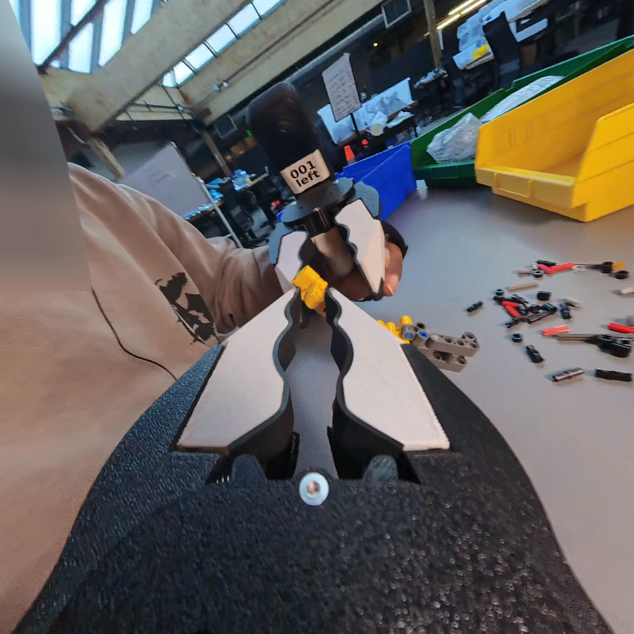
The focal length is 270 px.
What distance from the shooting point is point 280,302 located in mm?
119

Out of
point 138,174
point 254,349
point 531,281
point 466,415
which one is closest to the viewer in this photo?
point 466,415

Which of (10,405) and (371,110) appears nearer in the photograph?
(10,405)

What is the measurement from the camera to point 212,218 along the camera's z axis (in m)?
3.398

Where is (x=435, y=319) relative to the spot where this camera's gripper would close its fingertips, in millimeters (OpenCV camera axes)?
(124, 17, 125)

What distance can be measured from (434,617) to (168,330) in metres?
0.303

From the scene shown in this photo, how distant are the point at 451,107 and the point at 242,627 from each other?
258.18 inches

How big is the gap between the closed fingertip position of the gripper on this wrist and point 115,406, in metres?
0.196

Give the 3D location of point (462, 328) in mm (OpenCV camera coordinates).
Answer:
(137, 11, 251)

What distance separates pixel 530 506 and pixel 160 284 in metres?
0.384

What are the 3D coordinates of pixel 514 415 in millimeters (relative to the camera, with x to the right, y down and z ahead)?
(130, 65, 175)

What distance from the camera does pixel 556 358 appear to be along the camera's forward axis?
0.191 metres

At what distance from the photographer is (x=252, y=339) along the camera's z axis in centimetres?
9.6

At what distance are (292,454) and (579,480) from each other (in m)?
0.181

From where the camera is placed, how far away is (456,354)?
0.155 m

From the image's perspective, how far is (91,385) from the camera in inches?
8.26

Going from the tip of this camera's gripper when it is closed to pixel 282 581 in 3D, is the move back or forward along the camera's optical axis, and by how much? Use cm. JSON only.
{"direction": "back", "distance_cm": 11.2}

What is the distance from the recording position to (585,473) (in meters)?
0.139

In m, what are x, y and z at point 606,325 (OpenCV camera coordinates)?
(0.211, 0.006, 0.194)

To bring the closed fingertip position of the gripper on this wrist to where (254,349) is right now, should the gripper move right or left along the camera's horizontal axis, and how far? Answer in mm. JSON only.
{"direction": "left", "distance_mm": 22}

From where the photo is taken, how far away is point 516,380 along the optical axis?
0.628ft

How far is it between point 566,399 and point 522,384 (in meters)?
0.023

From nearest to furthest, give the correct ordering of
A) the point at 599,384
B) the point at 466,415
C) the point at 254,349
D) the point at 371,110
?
1. the point at 466,415
2. the point at 254,349
3. the point at 599,384
4. the point at 371,110

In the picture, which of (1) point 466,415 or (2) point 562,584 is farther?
(1) point 466,415

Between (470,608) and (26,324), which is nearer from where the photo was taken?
(470,608)

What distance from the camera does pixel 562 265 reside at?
0.817 feet
